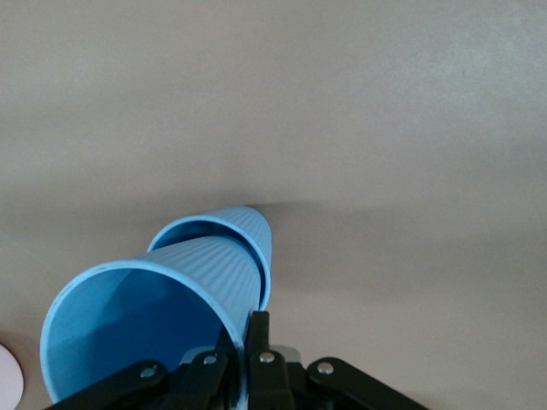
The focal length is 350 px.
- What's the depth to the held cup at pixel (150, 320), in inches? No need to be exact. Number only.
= 8
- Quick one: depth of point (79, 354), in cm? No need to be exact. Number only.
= 15
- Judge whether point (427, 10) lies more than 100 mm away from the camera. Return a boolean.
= true
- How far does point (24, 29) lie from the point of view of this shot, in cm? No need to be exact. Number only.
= 32
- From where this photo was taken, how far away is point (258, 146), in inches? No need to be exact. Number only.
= 12
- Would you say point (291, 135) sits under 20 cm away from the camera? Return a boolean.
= false
